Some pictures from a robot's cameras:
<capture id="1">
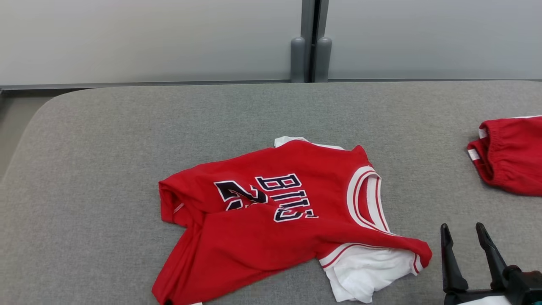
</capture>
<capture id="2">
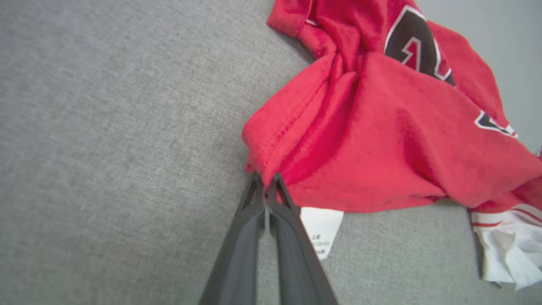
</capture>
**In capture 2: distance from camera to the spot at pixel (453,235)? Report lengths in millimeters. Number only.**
184

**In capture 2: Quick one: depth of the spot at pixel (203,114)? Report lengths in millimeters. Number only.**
116

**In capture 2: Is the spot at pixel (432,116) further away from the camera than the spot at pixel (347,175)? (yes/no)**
yes

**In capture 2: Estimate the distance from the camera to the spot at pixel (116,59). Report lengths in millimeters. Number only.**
105

